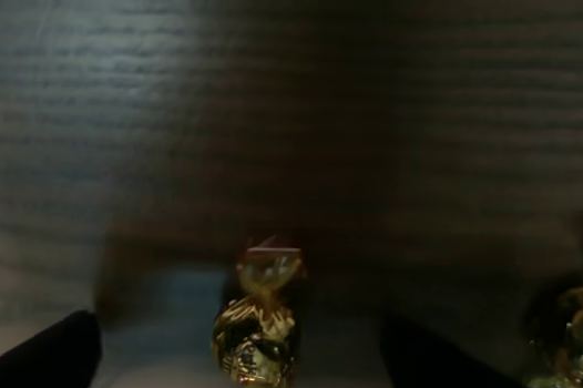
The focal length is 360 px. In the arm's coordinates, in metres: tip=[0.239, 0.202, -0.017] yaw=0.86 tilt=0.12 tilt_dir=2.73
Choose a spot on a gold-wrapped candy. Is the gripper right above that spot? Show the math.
Gold-wrapped candy: pixel (255, 332)
Spot straight below the gripper: (246, 314)
Error right in the image ≈ 0.002 m
Error up in the image ≈ 0.001 m
Image right, in the arm's axes = (cos(yaw), sin(yaw)) = (cos(0.86), sin(0.86)) = (0.652, 0.758)
Image up, in the arm's axes = (-sin(yaw), cos(yaw)) = (-0.758, 0.652)
Move = error right * image right + error up * image up = 0.002 * (0.652, 0.758) + 0.001 * (-0.758, 0.652) = (0.001, 0.002) m
Target = tip + move = (0.239, 0.202) + (0.001, 0.002) = (0.240, 0.204) m
Length of the move = sqrt(0.001^2 + 0.002^2) = 0.002 m
Lined up (within 0.02 m)? 0.002 < 0.02, so yes
